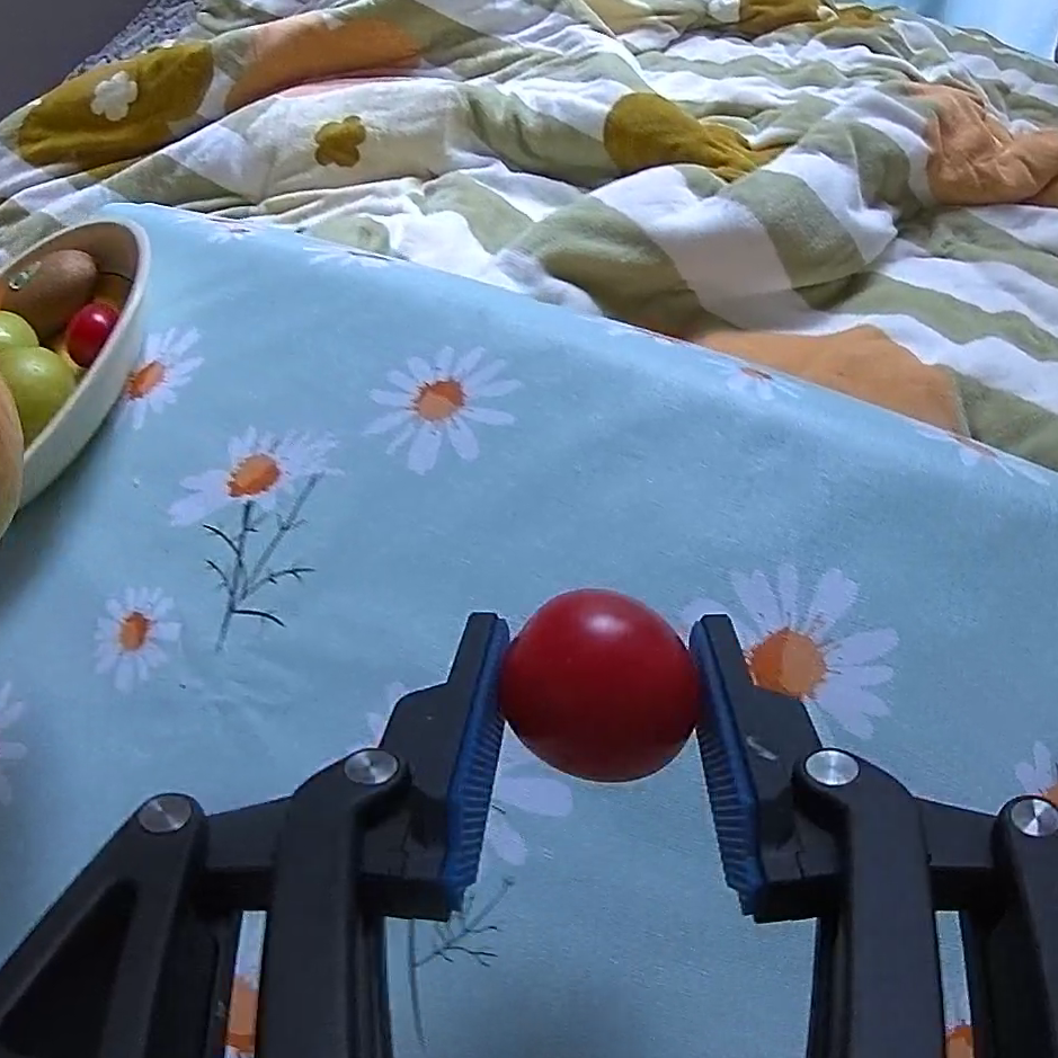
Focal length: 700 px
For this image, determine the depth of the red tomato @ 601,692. about 10.1 centimeters
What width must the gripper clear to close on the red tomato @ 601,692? about 3.2 centimeters
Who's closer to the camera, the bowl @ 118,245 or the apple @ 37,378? the apple
